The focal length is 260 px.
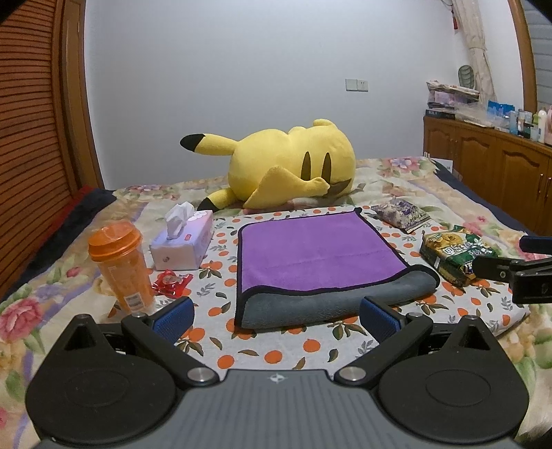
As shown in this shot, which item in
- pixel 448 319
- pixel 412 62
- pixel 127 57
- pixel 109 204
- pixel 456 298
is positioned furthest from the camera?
pixel 412 62

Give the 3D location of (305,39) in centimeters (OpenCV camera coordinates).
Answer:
(18.4, -135.0, 135.5)

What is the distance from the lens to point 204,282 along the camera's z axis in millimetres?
417

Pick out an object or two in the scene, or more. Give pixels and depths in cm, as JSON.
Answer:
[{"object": "yellow plush", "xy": [286, 169], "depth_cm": 62.9}, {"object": "orange bottle", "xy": [121, 263], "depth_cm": 28.5}, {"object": "tissue box", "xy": [183, 242], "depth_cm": 43.1}, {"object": "red wrapper", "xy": [171, 283], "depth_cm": 39.4}, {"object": "towel", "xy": [317, 256], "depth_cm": 45.9}, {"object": "orange-print cloth", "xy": [276, 352], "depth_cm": 28.5}]

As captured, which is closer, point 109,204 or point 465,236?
point 465,236

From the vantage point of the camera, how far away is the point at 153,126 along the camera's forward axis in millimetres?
1530

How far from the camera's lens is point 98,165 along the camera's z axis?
1.530m

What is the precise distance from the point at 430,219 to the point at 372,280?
31.3 centimetres

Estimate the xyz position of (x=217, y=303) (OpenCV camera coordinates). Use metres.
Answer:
(-0.091, 0.096, 0.369)

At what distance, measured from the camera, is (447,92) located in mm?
1327

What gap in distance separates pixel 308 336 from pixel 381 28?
2.087m

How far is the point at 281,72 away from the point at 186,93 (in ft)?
2.162

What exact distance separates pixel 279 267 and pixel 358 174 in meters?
0.679

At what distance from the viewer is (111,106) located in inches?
54.88

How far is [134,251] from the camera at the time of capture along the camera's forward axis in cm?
29.8

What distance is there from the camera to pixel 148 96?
4.653 ft

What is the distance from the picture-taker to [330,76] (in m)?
1.496

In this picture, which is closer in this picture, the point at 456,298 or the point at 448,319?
the point at 448,319
